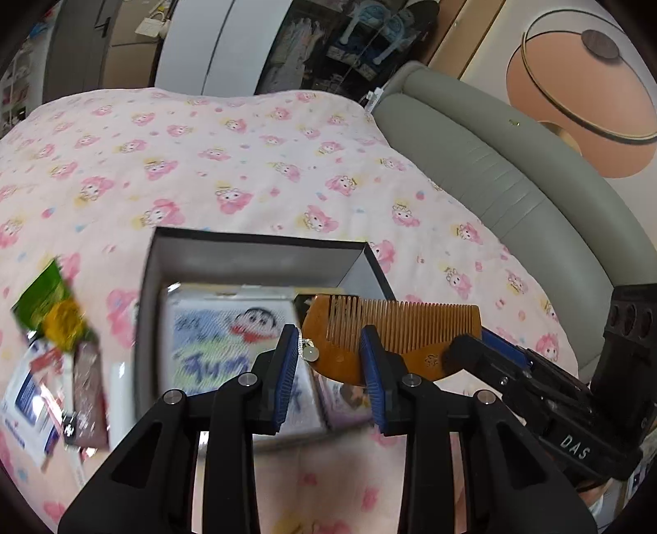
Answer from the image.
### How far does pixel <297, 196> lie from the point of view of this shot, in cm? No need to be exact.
56 cm.

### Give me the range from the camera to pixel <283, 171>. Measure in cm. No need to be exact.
61 cm.

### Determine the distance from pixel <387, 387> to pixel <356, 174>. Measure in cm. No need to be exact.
66 cm.

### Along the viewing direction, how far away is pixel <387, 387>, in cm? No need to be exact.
7 cm.

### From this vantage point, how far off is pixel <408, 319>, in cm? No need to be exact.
13 cm.

